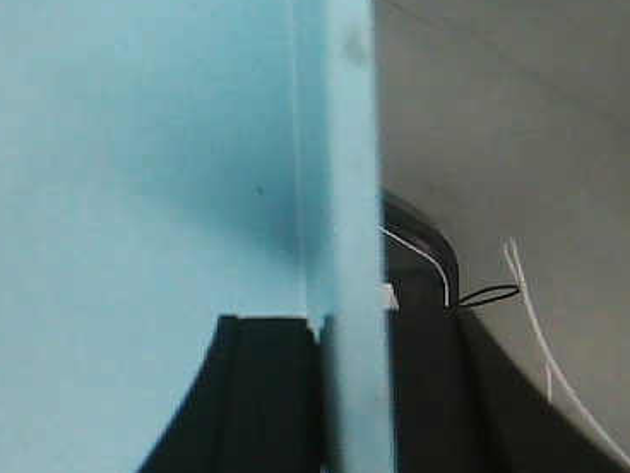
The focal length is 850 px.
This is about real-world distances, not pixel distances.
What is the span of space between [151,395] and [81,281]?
28 mm

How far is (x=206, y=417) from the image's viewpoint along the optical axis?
0.315 ft

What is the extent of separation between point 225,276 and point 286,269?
0.013m

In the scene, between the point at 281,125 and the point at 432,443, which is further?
the point at 281,125

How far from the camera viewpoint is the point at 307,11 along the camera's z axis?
15.1 centimetres

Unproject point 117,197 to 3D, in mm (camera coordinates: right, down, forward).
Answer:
(-39, -8, 170)

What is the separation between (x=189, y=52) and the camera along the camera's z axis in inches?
6.54

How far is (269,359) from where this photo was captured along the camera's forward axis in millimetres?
105

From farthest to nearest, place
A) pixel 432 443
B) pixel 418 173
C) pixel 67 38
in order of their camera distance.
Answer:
pixel 418 173
pixel 67 38
pixel 432 443

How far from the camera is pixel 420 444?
0.303 ft

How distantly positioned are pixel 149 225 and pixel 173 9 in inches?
1.70

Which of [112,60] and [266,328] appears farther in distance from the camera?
[112,60]

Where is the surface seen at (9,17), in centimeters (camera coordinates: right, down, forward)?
(-5.9, -4.2, 16.3)

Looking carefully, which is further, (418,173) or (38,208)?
(418,173)

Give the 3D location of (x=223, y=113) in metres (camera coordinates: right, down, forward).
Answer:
(-0.019, -0.025, 0.170)

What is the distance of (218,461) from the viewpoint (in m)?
0.089

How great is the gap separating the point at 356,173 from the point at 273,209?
7.1 centimetres

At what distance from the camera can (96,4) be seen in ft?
0.535

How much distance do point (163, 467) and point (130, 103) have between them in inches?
3.75

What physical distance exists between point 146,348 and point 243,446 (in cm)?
9.0

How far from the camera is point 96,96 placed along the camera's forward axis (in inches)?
6.55

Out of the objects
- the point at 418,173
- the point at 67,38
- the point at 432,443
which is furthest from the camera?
the point at 418,173

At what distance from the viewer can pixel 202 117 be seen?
17.0cm
